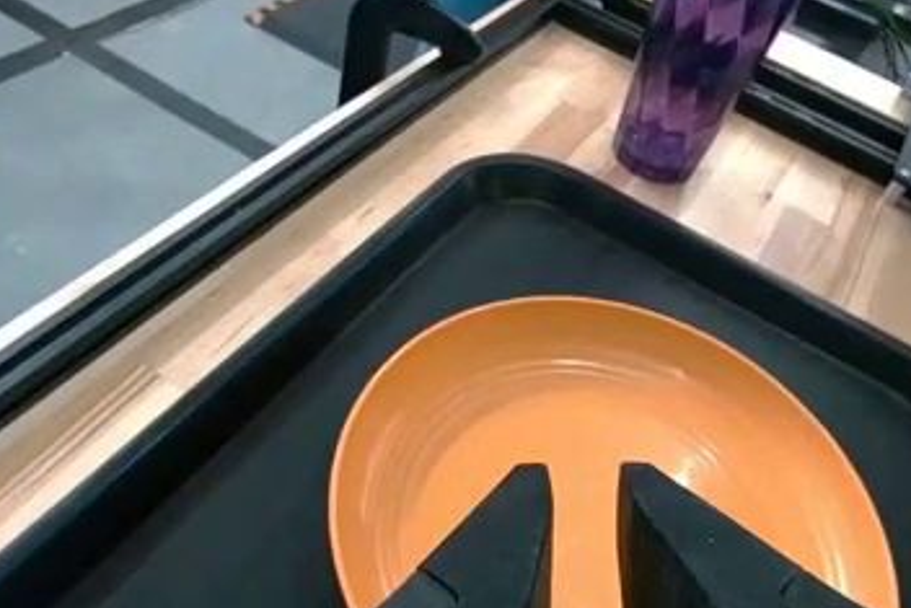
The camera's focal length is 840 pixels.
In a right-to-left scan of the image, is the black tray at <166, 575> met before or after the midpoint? After
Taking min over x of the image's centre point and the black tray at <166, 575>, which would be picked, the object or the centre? The object
